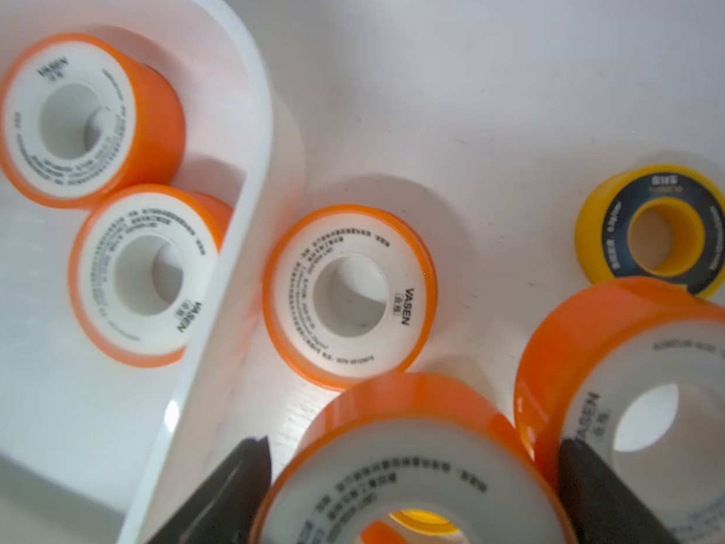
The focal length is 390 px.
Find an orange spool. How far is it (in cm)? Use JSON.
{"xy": [89, 115], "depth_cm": 16.8}
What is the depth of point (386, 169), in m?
0.174
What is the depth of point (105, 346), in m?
0.157
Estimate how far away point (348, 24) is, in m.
0.176
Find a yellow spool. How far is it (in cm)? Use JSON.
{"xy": [667, 198], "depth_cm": 14.9}
